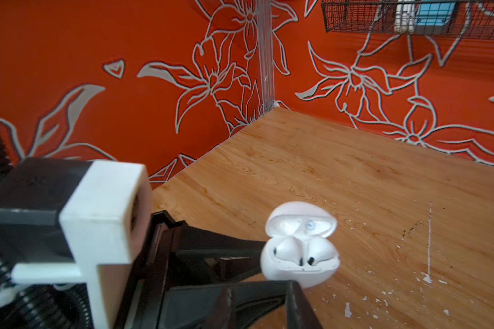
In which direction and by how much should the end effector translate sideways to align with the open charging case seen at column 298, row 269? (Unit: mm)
Right by 23 mm.
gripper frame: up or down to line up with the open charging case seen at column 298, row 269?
Down.
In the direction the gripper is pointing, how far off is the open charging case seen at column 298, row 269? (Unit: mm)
28 mm.
